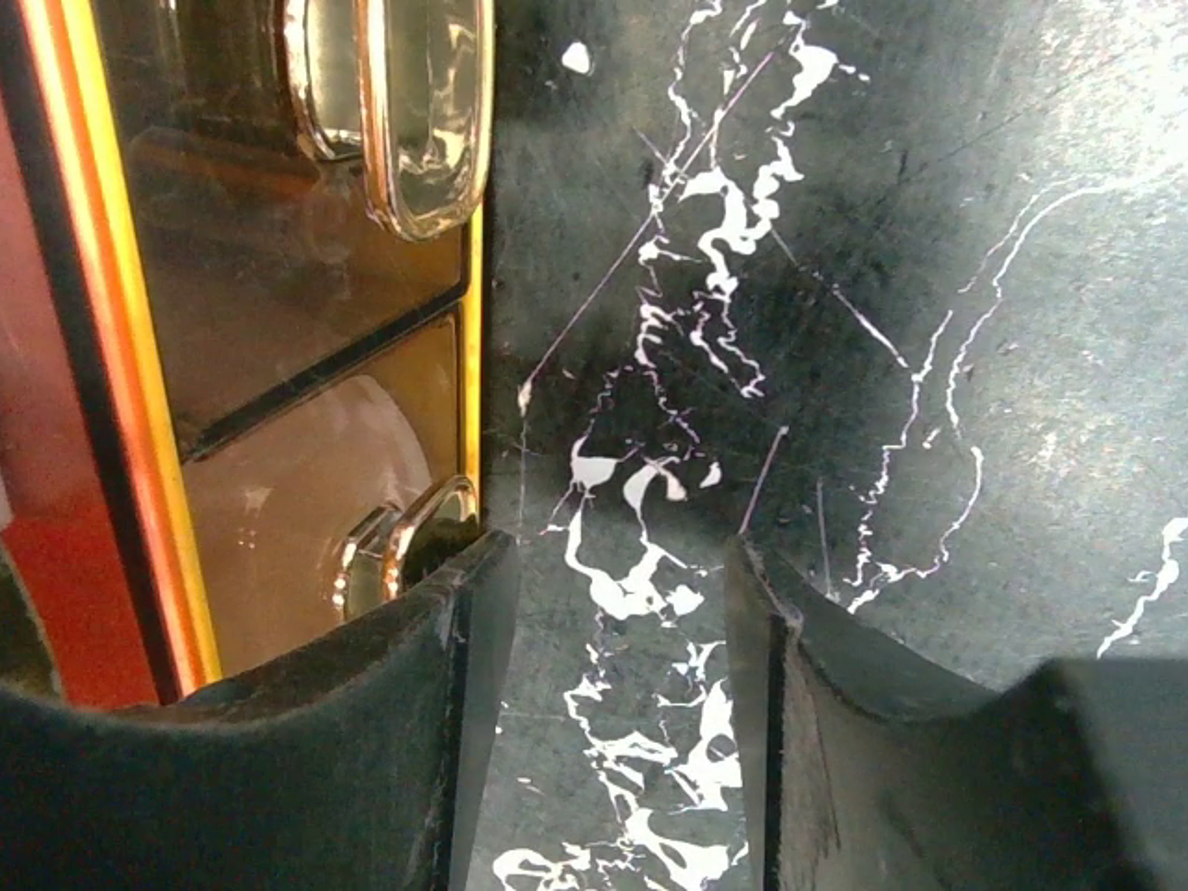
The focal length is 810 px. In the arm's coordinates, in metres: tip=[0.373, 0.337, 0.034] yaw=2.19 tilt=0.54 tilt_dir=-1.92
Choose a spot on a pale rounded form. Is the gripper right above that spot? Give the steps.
Pale rounded form: pixel (312, 487)
Where the gripper would land: (640, 511)
Error right in the picture ≈ -0.037 m
Error up in the picture ≈ 0.022 m
Picture right, in the arm's axes = (cos(yaw), sin(yaw)) = (cos(2.19), sin(2.19)) = (-0.580, 0.814)
Picture up, in the arm's axes = (-sin(yaw), cos(yaw)) = (-0.814, -0.580)
Move = error right × picture right + error up × picture up = -0.037 × (-0.580, 0.814) + 0.022 × (-0.814, -0.580) = (0.004, -0.043) m
Goal = tip + move = (0.373, 0.337) + (0.004, -0.043) = (0.377, 0.294) m
Length of the move = √(0.004² + (-0.043)²) = 0.043 m
Lined up (within 0.02 m)? 0.043 ≥ 0.02, so no
